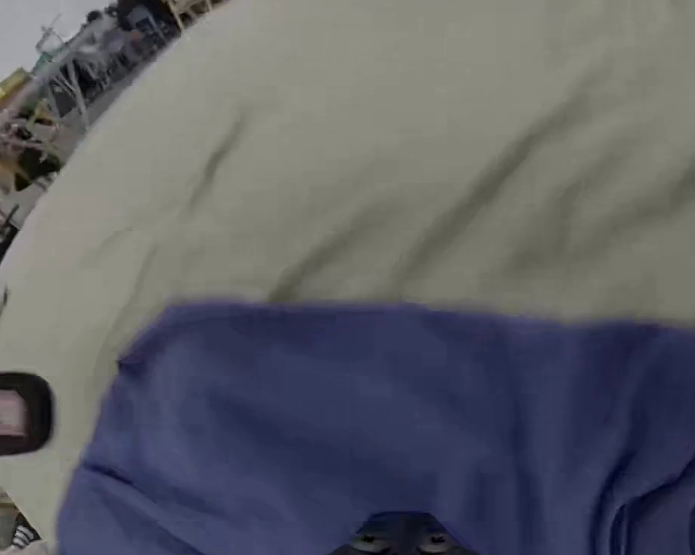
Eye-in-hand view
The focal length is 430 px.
[INFO] the spot at pixel (476, 239)/the spot at pixel (302, 155) closer to camera: The spot at pixel (476, 239).
[INFO] est. distance the spot at pixel (344, 4) to the spot at pixel (441, 29): 26 cm.
[INFO] camera depth of the spot at pixel (344, 4): 53 cm.
